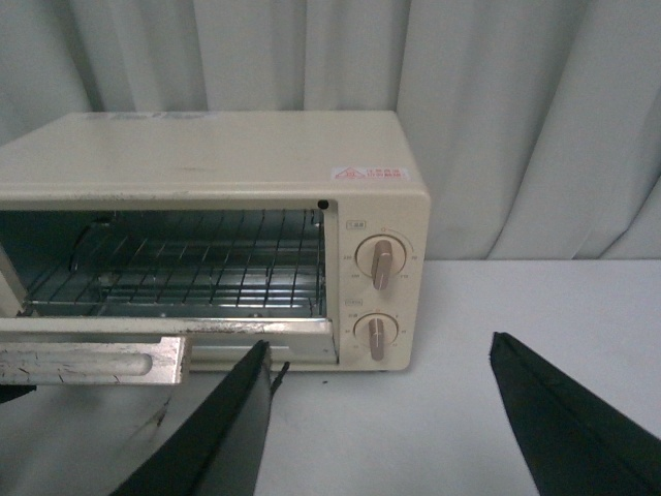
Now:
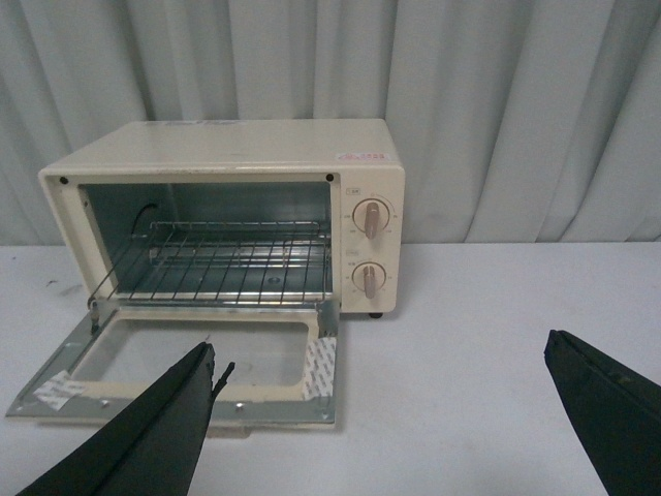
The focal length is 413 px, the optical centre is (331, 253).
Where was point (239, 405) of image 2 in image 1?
hidden
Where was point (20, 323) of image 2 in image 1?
hidden
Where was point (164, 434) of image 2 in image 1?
on the gripper
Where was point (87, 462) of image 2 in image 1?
on the gripper
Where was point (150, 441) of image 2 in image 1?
on the gripper
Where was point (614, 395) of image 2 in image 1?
on the gripper
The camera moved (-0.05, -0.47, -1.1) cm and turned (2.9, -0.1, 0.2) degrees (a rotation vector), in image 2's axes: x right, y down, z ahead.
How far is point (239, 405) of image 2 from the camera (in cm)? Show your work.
Match in image 1: hidden, so can't triangulate
Estimated depth ~ 38.1 cm
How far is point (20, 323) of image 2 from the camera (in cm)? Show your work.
Match in image 1: hidden, so can't triangulate
Estimated depth ~ 50.4 cm
